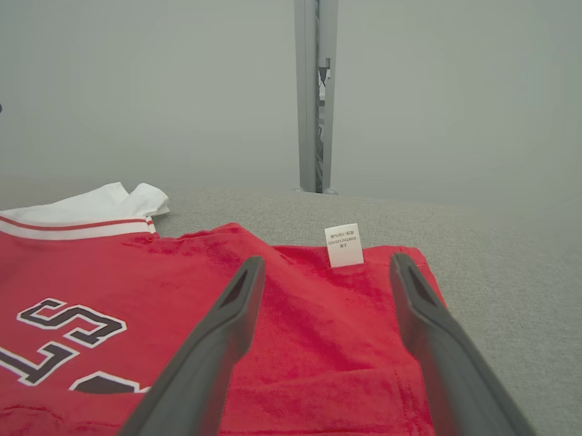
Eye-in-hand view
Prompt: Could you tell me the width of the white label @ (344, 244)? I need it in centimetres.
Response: Best guess: 2.5 centimetres.

